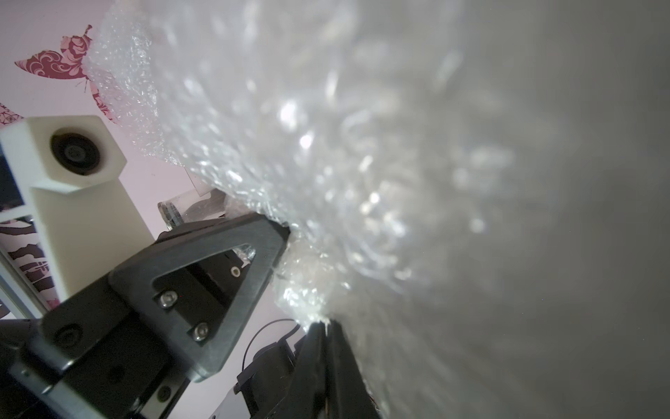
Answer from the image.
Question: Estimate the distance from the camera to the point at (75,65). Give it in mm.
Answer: ~491mm.

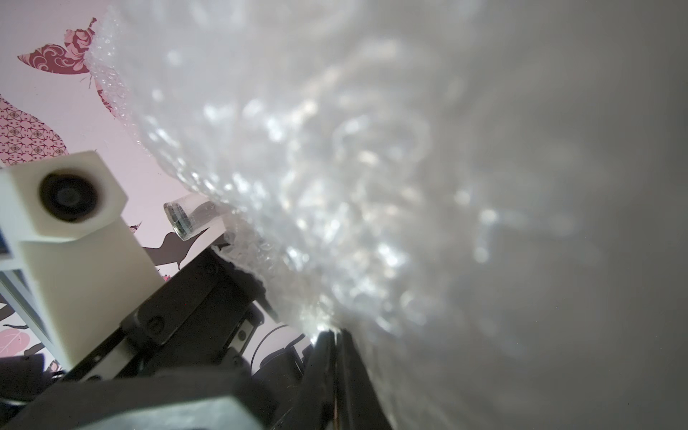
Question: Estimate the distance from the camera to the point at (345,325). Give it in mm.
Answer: ~94mm.

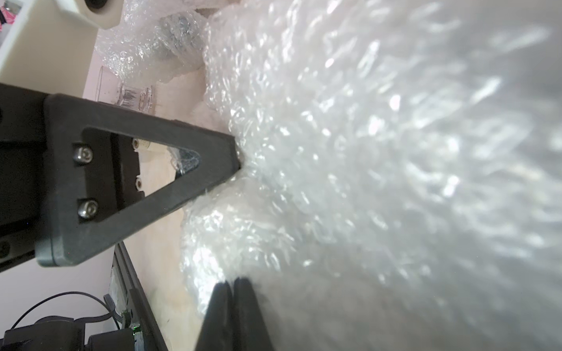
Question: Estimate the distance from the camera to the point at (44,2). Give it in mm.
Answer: ~93mm.

